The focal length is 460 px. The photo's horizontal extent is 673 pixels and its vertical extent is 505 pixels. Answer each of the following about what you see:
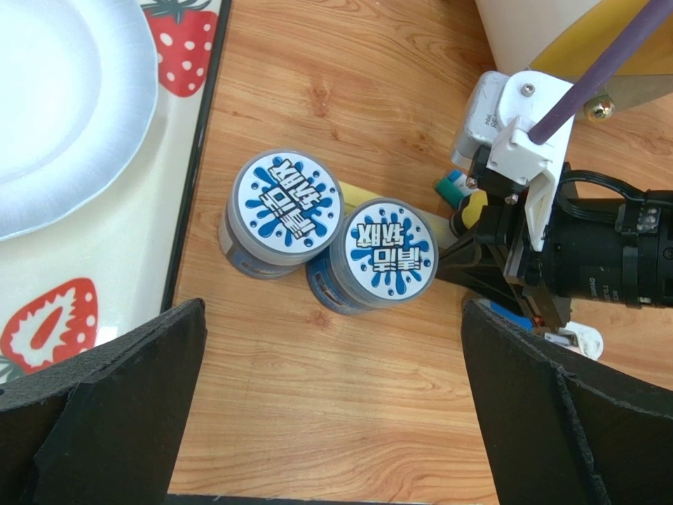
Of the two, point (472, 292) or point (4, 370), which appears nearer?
point (4, 370)

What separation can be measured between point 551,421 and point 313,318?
236 mm

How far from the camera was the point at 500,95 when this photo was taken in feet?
0.661

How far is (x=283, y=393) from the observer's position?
297 mm

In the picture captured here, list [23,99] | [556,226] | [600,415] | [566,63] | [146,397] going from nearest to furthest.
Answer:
[600,415] → [146,397] → [556,226] → [23,99] → [566,63]

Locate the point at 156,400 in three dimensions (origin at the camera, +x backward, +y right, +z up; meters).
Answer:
(-0.108, -0.043, -0.035)

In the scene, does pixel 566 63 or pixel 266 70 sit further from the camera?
pixel 266 70

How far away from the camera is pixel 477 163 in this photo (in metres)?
0.198

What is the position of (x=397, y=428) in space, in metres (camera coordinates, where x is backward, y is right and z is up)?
(-0.319, 0.043, -0.124)

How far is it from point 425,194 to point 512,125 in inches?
7.64

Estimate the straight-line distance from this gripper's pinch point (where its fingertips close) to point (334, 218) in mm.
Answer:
117

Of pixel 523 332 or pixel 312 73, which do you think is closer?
pixel 523 332

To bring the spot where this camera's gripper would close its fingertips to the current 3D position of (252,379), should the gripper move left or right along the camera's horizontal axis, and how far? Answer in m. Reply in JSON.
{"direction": "left", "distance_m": 0.053}

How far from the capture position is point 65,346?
25.6 cm

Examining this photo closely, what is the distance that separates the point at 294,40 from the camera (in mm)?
359

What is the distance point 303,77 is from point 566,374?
0.320 metres

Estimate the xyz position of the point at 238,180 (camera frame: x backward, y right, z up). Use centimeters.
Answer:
(-24.6, -5.3, 3.9)

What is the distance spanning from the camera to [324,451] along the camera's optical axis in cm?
29.8

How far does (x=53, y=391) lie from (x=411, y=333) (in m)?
0.287

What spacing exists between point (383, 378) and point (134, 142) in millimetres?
221

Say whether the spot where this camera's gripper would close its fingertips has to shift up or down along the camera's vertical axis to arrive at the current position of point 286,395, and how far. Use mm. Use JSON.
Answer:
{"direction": "down", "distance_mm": 74}

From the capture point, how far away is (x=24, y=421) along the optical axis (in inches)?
2.45

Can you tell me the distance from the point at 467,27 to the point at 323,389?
0.355 meters

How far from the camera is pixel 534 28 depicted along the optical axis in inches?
11.79

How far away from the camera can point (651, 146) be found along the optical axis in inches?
19.22

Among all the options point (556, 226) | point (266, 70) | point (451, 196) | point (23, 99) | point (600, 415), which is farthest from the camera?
point (451, 196)

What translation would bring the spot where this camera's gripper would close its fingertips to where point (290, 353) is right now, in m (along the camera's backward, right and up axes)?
(-0.155, -0.030, -0.047)
